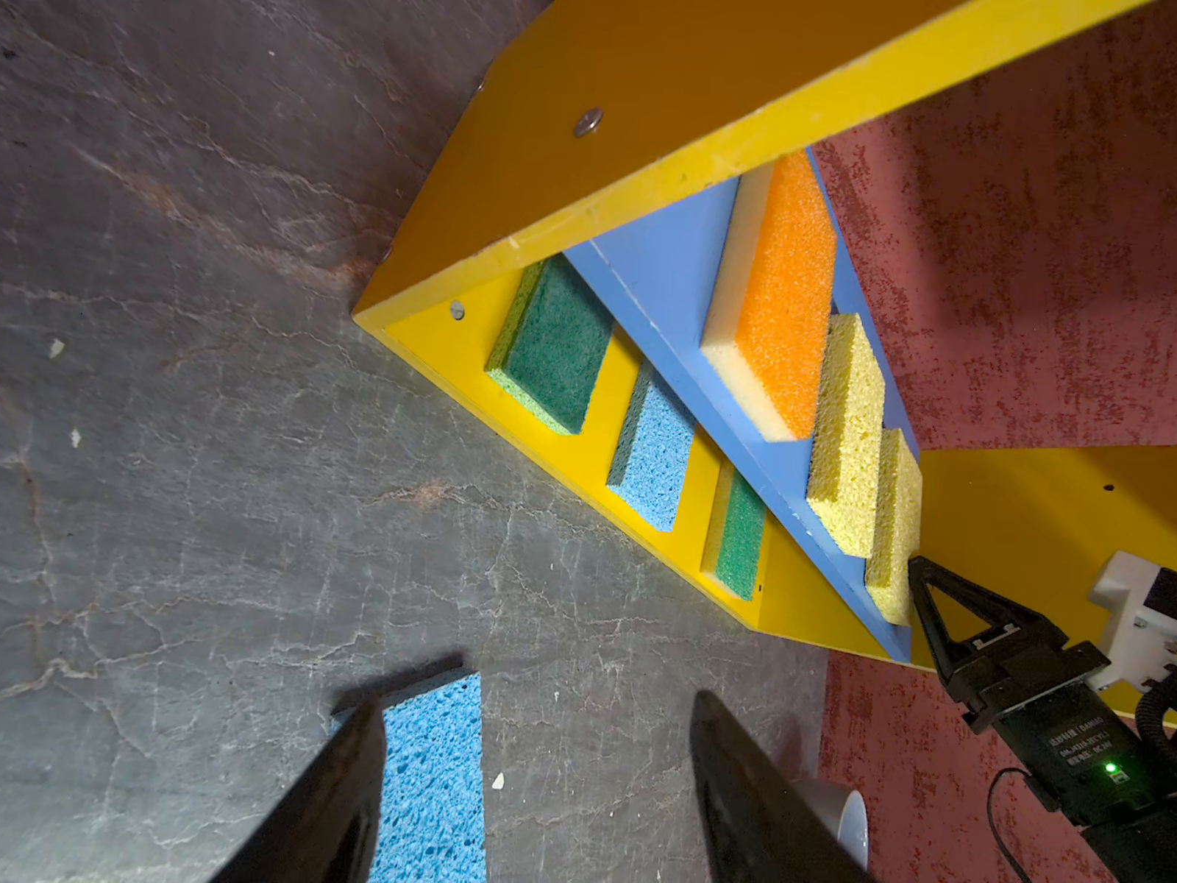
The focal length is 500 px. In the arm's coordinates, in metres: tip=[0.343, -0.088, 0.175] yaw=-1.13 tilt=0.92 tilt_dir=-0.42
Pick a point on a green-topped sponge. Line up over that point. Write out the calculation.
Green-topped sponge: at (551, 347)
Going straight down, the gripper lands at: (257, 593)
Error right in the picture ≈ 0.145 m
Error up in the picture ≈ 0.118 m
Picture right, in the arm's axes = (cos(yaw), sin(yaw)) = (cos(-1.13), sin(-1.13)) = (0.427, -0.904)
Picture up, in the arm's axes = (-sin(yaw), cos(yaw)) = (0.904, 0.427)
Move = error right × picture right + error up × picture up = 0.145 × (0.427, -0.904) + 0.118 × (0.904, 0.427) = (0.169, -0.081) m
Goal = tip + move = (0.343, -0.088) + (0.169, -0.081) = (0.512, -0.169) m
Length of the move = √(0.169² + (-0.081)²) = 0.187 m
Lined up already (within 0.02 m)? 0.187 ≥ 0.02, so no
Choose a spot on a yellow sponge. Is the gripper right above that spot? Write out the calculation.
Yellow sponge: at (899, 473)
Going straight down, the gripper lands at: (257, 593)
Error right in the picture ≈ 0.383 m
Error up in the picture ≈ 0.047 m
Picture right, in the arm's axes = (cos(yaw), sin(yaw)) = (cos(-1.13), sin(-1.13)) = (0.427, -0.904)
Picture up, in the arm's axes = (-sin(yaw), cos(yaw)) = (0.904, 0.427)
Move = error right × picture right + error up × picture up = 0.383 × (0.427, -0.904) + 0.047 × (0.904, 0.427) = (0.206, -0.326) m
Goal = tip + move = (0.343, -0.088) + (0.206, -0.326) = (0.549, -0.414) m
Length of the move = √(0.206² + (-0.326)²) = 0.386 m
Lined up (within 0.02 m)? 0.386 ≥ 0.02, so no
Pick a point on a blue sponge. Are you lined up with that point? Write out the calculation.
Blue sponge: at (649, 461)
Going straight down, the gripper lands at: (257, 593)
Error right in the picture ≈ 0.256 m
Error up in the picture ≈ 0.057 m
Picture right, in the arm's axes = (cos(yaw), sin(yaw)) = (cos(-1.13), sin(-1.13)) = (0.427, -0.904)
Picture up, in the arm's axes = (-sin(yaw), cos(yaw)) = (0.904, 0.427)
Move = error right × picture right + error up × picture up = 0.256 × (0.427, -0.904) + 0.057 × (0.904, 0.427) = (0.161, -0.207) m
Goal = tip + move = (0.343, -0.088) + (0.161, -0.207) = (0.504, -0.295) m
Length of the move = √(0.161² + (-0.207)²) = 0.262 m
Lined up (within 0.02 m)? 0.262 ≥ 0.02, so no
